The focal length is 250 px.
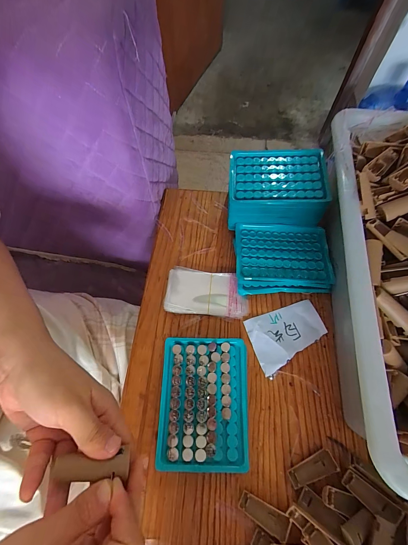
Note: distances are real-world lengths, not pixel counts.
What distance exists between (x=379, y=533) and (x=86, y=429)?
267 millimetres

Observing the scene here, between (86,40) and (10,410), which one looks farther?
(86,40)

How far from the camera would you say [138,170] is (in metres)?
0.34

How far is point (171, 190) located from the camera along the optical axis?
445 millimetres

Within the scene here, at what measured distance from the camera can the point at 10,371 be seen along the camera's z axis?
189mm

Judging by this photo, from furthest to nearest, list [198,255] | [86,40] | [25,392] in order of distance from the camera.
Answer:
[198,255]
[86,40]
[25,392]

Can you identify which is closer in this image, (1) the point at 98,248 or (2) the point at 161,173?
(2) the point at 161,173

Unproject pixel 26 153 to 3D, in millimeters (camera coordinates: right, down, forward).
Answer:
(-220, -147, 314)

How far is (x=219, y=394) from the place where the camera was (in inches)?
11.19

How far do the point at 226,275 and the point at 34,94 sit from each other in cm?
29.7

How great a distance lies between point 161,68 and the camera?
1.205 feet

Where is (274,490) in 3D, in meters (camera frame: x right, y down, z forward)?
(0.073, 0.225, 0.262)

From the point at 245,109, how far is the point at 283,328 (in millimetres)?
1340

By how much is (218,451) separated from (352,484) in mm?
134

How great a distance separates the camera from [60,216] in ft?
1.29

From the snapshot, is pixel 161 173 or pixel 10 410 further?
pixel 161 173

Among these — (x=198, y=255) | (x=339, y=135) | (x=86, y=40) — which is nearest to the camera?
(x=86, y=40)

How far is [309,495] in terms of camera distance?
255mm

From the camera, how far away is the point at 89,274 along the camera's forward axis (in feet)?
1.59

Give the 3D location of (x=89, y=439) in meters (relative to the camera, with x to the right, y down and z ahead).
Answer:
(-0.081, 0.118, 0.179)

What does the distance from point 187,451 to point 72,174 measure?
14.01 inches

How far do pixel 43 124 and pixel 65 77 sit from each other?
64 millimetres

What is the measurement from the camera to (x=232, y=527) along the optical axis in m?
0.25
